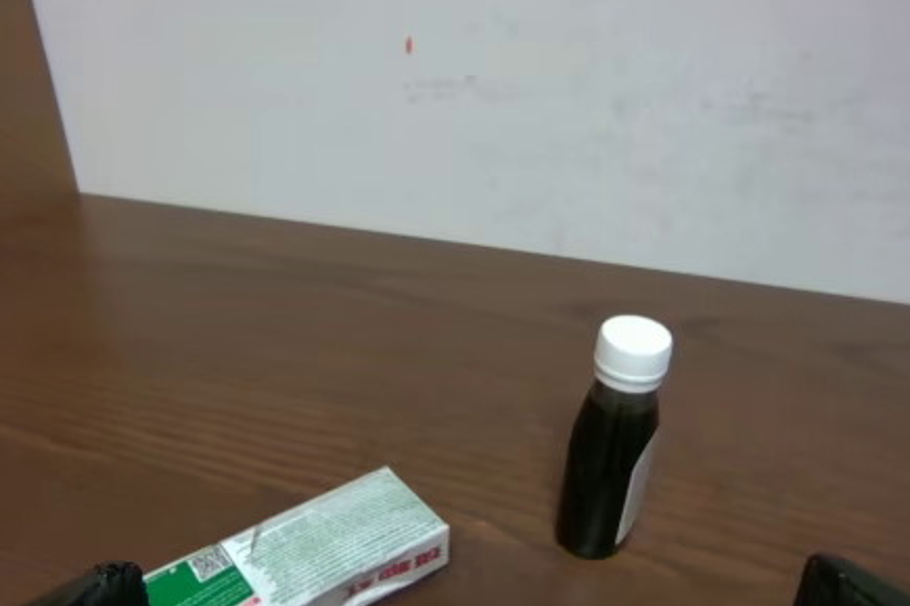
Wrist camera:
In order to be centred horizontally, the bottle would have to be shifted to the left.
To line up with the white cap at (634, 341), the gripper should sidestep right.
The bottle, compared to the green-and-white Panadol box at (254, 594), appears on the right side in the image.
